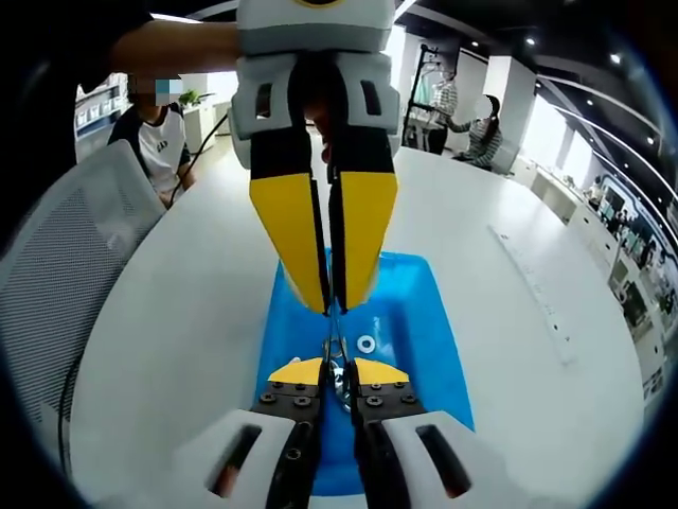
As far as I can tell, the container near column 424, row 319 is 16.6 centimetres from the camera.
Measured from the camera, the point at column 186, row 160 sits behind the point at column 286, row 202 by 73.6 centimetres.
From the camera's viewpoint, the closer of the point at column 186, row 113 and the point at column 348, row 172 is the point at column 348, row 172.
The point at column 500, row 287 sits 24.5 centimetres from the camera.
Taking depth into account, the container near column 424, row 319 and the point at column 443, row 318 are 2.5 centimetres apart.
From where the picture was taken, the point at column 430, row 367 is about 14.2 centimetres away.
The estimated depth of the point at column 443, row 318 from the camera is 14.3 centimetres.
